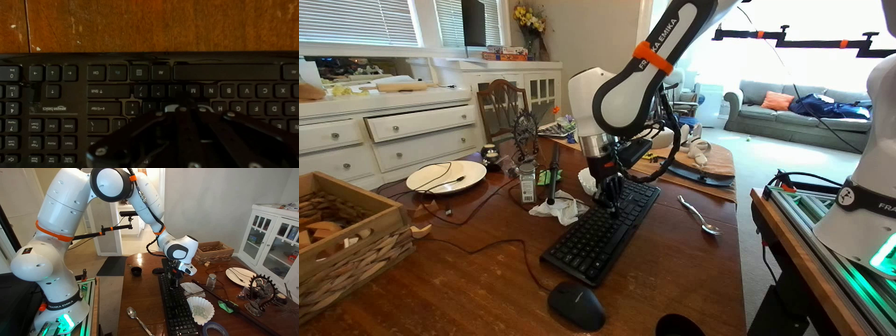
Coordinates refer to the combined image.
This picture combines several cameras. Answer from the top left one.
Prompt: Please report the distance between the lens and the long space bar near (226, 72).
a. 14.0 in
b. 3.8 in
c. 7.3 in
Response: c.

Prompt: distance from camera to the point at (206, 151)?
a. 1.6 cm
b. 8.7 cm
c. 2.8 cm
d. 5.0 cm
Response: b.

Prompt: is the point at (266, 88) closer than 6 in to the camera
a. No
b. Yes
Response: a.

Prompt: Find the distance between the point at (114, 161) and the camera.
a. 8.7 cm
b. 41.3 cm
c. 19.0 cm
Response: a.

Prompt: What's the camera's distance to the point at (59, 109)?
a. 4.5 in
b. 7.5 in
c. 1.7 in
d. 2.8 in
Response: b.

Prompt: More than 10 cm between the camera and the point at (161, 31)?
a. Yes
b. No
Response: a.

